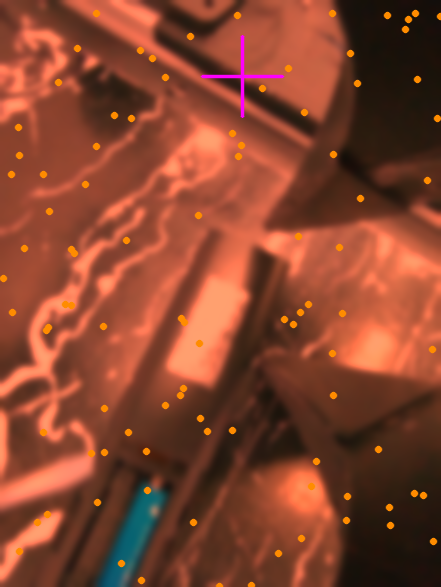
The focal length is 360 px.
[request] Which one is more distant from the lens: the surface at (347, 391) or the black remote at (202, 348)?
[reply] The black remote at (202, 348) sits farther back.
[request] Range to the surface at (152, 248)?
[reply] Somewhere near 16.6 cm.
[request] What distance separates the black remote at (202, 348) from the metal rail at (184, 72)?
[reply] Somewhere around 17.3 cm.
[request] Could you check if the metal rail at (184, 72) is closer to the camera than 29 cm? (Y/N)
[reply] Y
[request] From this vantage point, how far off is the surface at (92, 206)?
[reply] 17.0 cm from the camera.
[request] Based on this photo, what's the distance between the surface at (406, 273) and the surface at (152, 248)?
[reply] My estimate is 12.5 cm.
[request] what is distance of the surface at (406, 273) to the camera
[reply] Maybe 17.7 cm.
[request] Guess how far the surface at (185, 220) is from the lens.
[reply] The depth is 17.3 cm.
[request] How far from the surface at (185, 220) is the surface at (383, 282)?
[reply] That's roughly 10.1 cm.
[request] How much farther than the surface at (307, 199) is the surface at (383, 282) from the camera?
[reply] 7.7 cm more distance.
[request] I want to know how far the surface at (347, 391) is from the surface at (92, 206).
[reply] About 13.8 cm.
